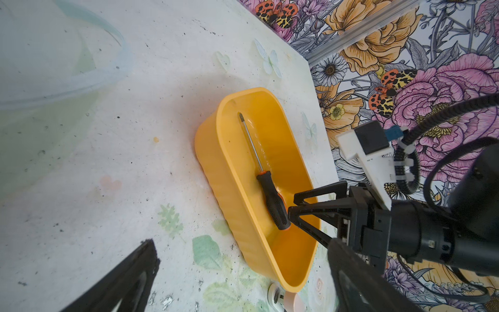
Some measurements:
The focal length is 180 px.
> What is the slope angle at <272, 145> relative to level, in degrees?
84
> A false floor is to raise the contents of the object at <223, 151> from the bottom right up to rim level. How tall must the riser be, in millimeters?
67
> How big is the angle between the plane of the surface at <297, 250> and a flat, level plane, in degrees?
84
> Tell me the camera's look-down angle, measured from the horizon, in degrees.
39
